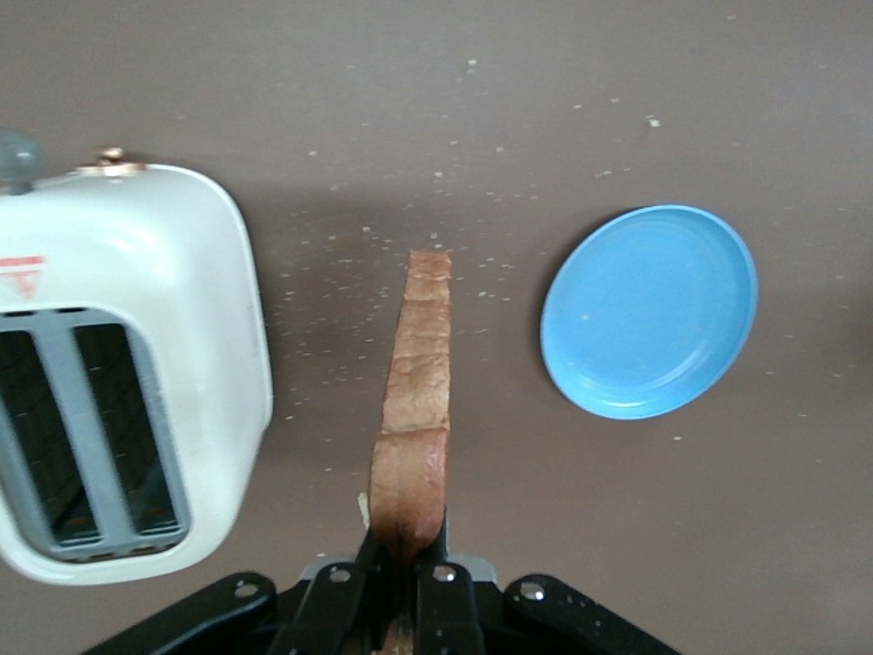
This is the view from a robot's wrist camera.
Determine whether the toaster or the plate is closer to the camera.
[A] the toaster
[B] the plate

A

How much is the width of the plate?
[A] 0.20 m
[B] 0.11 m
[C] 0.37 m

A

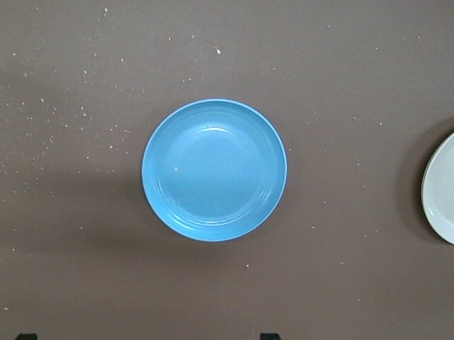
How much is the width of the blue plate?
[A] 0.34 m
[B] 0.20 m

B

